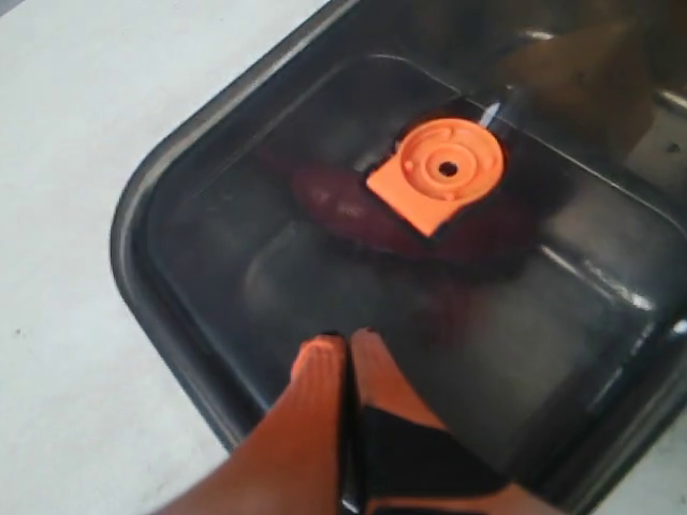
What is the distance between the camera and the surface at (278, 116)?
20.1 centimetres or so.
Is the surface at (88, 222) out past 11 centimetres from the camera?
yep
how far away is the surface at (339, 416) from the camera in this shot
8.6 centimetres, roughly.
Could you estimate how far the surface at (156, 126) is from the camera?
It's about 25.3 centimetres away.
